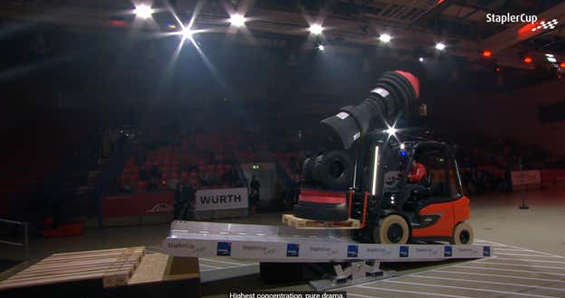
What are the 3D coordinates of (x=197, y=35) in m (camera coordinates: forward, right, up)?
(10.06, -2.80, 3.71)

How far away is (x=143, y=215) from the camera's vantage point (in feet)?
35.2

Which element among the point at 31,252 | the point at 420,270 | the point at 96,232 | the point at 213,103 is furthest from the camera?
the point at 213,103

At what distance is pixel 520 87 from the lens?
2131 centimetres

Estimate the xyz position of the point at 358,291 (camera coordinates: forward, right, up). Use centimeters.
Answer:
(400, 100, -187)

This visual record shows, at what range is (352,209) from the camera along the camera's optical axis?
15.7ft

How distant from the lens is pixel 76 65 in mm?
14840

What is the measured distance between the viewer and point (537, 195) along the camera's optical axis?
46.7ft

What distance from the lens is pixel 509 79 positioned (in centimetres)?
2015

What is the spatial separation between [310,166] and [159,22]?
7.56 meters

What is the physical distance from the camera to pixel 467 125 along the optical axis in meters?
22.9

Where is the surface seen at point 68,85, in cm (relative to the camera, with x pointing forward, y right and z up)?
(1580, -1102, 327)

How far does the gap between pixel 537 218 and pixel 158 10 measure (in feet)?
40.6

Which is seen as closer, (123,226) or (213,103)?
(123,226)

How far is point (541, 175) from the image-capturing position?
57.2 ft

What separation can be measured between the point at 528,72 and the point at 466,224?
17386 millimetres

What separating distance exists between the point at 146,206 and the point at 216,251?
27.2 feet

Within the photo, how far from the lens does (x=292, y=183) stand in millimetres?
13020

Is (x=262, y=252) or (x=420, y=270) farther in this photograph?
(x=420, y=270)

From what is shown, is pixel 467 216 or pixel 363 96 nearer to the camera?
pixel 467 216

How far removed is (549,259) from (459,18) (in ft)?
29.6

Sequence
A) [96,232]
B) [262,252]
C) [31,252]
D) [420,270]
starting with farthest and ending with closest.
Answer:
[96,232]
[31,252]
[420,270]
[262,252]

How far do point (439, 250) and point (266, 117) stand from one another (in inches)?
602
